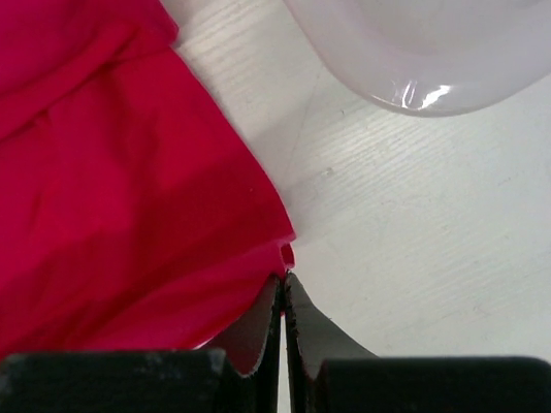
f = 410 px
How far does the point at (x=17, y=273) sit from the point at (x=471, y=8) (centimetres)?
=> 28 centimetres
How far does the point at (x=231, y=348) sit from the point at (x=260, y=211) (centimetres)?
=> 14 centimetres
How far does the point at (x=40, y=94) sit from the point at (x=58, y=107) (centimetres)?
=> 1 centimetre
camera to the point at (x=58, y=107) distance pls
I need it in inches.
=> 8 inches
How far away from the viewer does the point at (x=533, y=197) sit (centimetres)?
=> 22 centimetres
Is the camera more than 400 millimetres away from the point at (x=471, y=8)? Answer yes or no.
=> no
